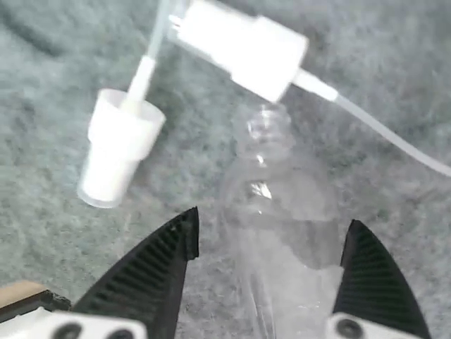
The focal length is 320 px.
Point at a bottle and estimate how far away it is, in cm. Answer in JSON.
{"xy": [277, 206], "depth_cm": 14.3}
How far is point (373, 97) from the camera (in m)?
0.13
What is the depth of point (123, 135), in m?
0.11
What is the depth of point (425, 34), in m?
0.12
